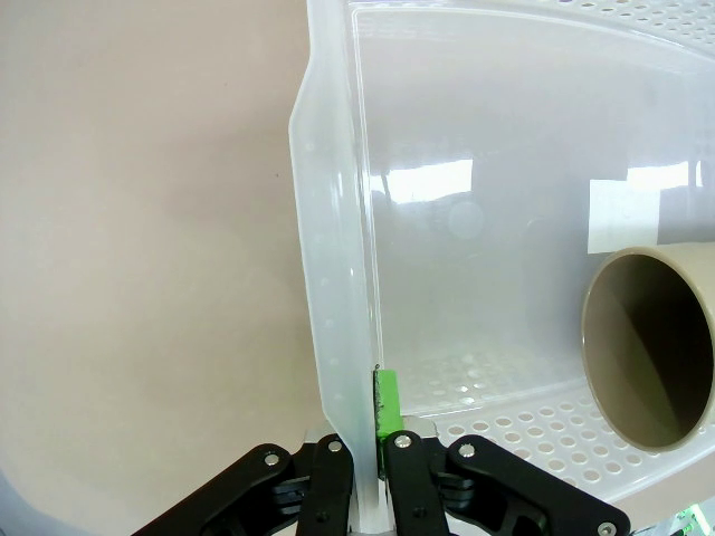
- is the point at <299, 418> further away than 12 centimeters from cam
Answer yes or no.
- yes
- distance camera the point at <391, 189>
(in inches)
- 7.1 inches
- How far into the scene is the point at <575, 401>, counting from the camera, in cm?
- 19.6 centimeters
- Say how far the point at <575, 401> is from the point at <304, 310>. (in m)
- 0.158 meters
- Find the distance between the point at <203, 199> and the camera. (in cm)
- 19.0 centimeters
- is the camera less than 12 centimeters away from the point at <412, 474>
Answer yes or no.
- yes
